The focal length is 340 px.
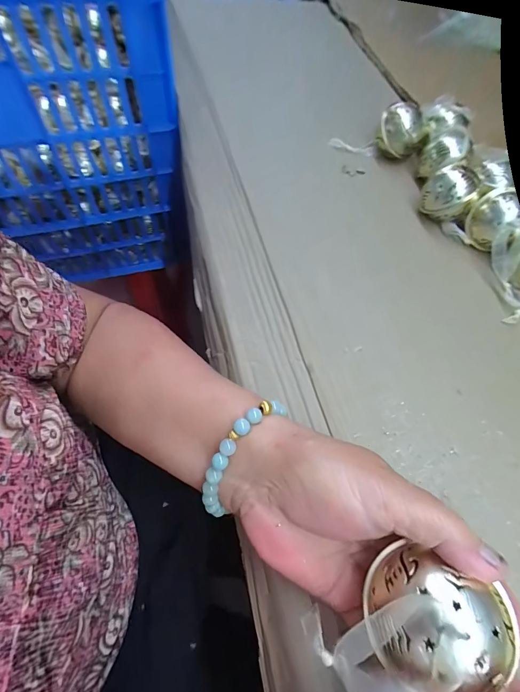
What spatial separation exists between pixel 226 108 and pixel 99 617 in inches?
34.92

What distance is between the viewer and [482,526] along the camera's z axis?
0.243m

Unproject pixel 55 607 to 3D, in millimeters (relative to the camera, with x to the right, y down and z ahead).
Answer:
(-123, 158, 207)

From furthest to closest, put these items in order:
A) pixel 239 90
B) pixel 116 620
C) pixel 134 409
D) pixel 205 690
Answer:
1. pixel 239 90
2. pixel 205 690
3. pixel 116 620
4. pixel 134 409

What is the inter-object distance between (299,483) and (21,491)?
149 mm

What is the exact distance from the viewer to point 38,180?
0.452 m

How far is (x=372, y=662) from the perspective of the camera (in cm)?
14.0

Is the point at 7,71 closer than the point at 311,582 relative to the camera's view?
No

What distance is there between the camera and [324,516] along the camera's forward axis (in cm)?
15.5

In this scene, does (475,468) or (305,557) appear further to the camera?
(475,468)

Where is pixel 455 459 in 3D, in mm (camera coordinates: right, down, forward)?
(150, 87, 263)

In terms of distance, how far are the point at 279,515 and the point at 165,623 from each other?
0.286 m

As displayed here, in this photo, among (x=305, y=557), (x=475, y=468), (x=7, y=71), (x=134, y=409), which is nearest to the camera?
(x=305, y=557)

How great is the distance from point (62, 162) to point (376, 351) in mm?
474

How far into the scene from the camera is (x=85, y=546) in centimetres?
23.8

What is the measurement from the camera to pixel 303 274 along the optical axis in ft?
2.104

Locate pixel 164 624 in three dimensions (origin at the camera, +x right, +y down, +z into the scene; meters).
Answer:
(-0.098, 0.284, 0.350)

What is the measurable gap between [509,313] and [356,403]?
0.630 feet

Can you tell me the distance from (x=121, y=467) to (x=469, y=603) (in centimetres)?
30.1

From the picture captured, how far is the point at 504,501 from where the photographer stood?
0.251 m

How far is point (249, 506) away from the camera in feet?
0.602

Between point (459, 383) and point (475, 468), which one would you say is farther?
point (459, 383)

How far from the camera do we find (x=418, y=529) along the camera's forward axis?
0.487 ft
